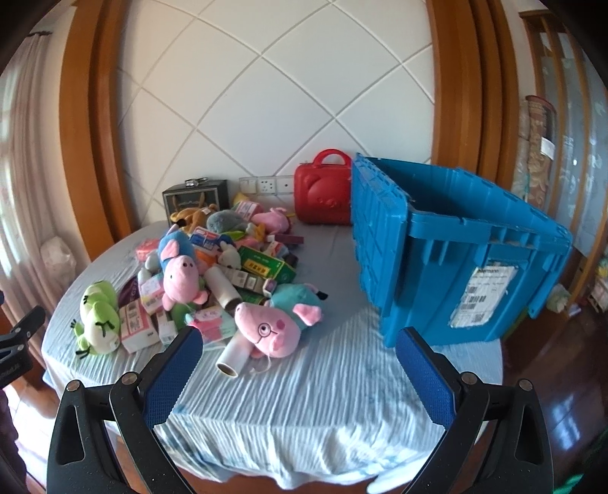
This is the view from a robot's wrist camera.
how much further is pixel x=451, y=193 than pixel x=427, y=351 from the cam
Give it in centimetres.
61.9 cm

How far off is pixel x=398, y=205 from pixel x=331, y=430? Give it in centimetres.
34.7 cm

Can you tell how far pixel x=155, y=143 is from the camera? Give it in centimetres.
85.1 cm

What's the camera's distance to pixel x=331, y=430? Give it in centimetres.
29.4 cm

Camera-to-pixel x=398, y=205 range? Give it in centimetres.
27.6 cm

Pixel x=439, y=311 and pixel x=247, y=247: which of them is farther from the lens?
pixel x=247, y=247

